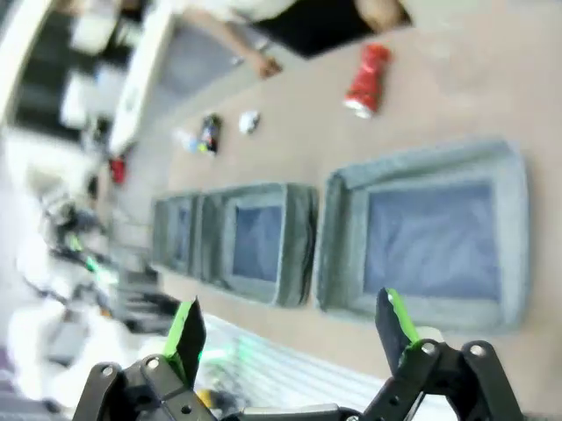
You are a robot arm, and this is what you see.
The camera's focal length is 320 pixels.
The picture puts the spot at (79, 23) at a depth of 160.0 inches.
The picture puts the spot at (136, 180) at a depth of 170.7 inches.
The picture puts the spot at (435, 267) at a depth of 15.3 inches.
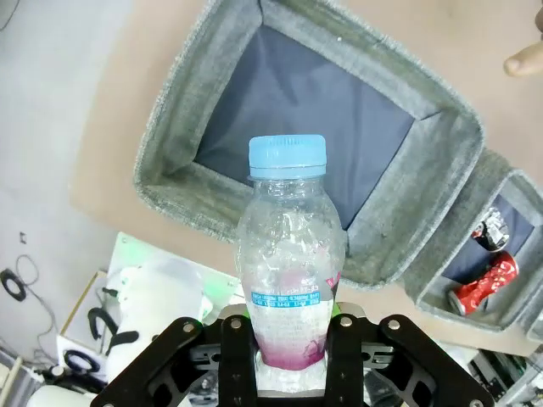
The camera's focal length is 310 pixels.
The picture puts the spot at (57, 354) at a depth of 67.7 inches.
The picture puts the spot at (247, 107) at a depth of 12.1 inches.
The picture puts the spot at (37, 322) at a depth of 61.3 inches.
